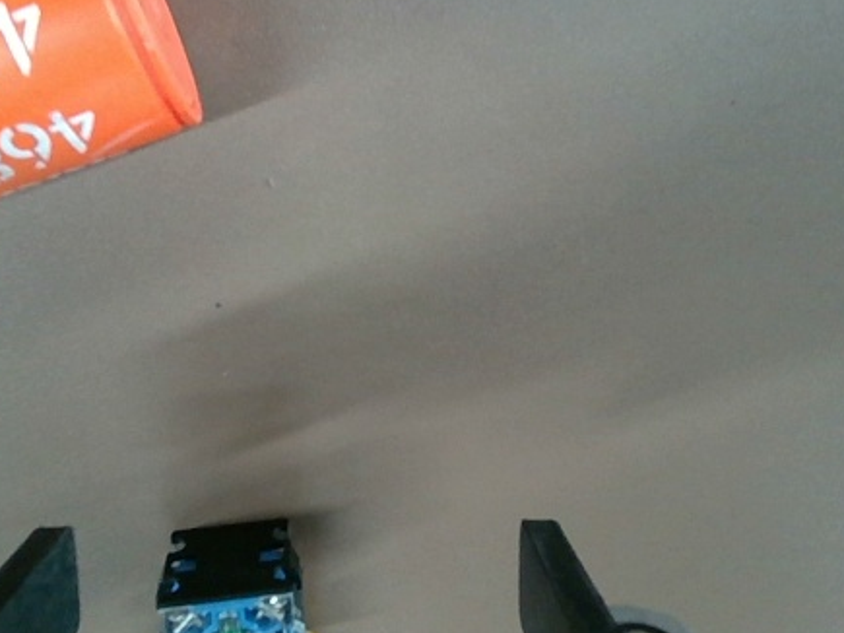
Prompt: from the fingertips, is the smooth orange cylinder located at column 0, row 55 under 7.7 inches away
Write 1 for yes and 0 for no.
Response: 1

